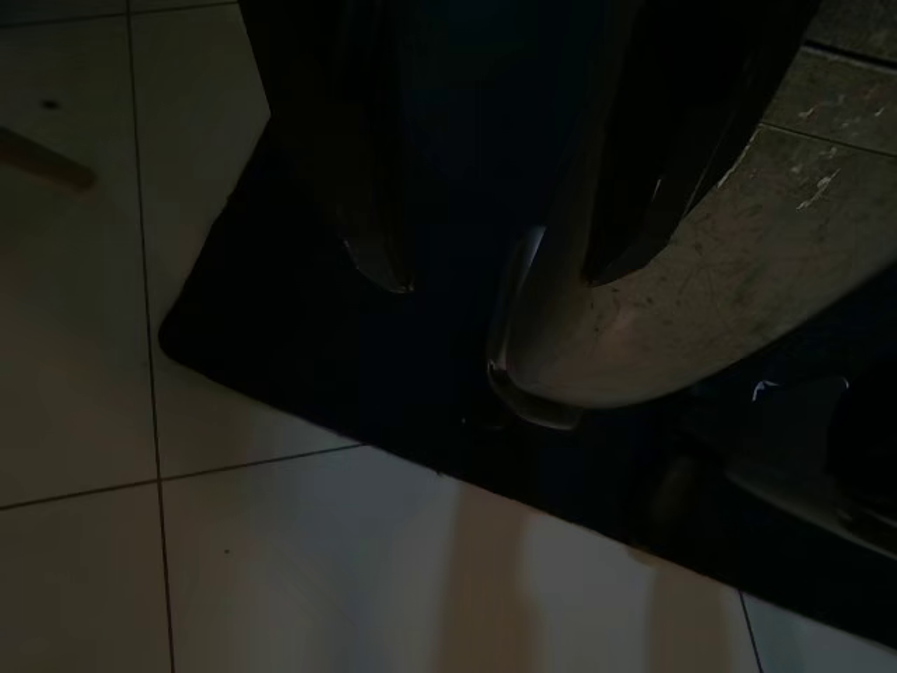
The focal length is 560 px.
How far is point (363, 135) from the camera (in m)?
0.068
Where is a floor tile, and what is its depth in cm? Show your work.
Location: (353, 560)
Opposite edges: (170, 560), (658, 560)
Apparent size = 658 − 170 = 488 px
Real size ≈ 50.5 cm
Depth = focal length × real size ÷ apparent size = 560 × 50.5 ÷ 488 = 58.0 cm
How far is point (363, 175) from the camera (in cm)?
7.3
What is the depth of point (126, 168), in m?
0.667
